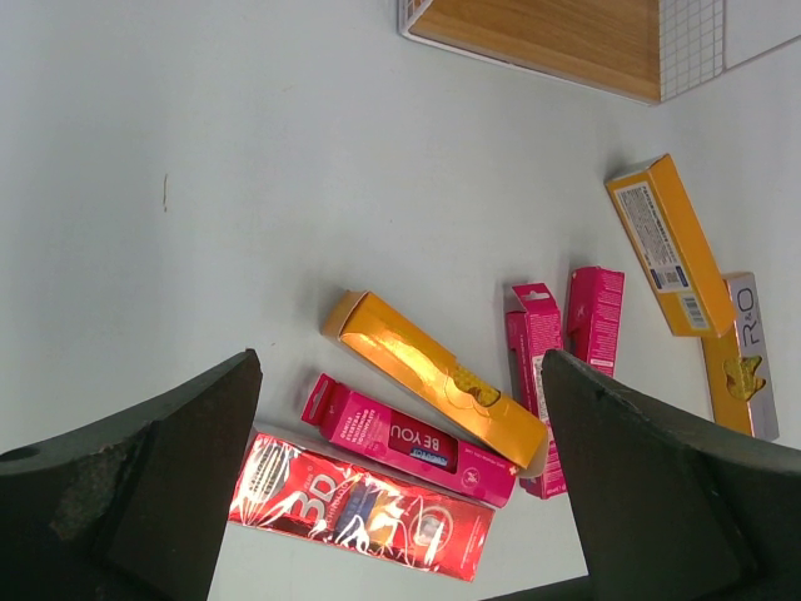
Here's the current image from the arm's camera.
The pink carton located at <352, 420> to the orange carton located at <363, 322>, how far? -> roughly 69 millimetres
Quick check: width of the pink carton located at <352, 420>? -> roughly 39 millimetres
Could you estimate how far the orange carton located at <363, 322> is from the camera? -> roughly 323 millimetres
